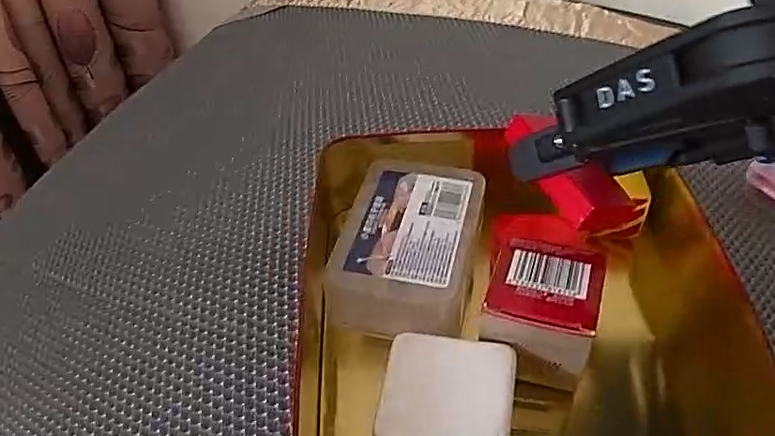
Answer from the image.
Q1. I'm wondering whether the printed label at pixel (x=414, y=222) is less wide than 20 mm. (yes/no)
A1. No.

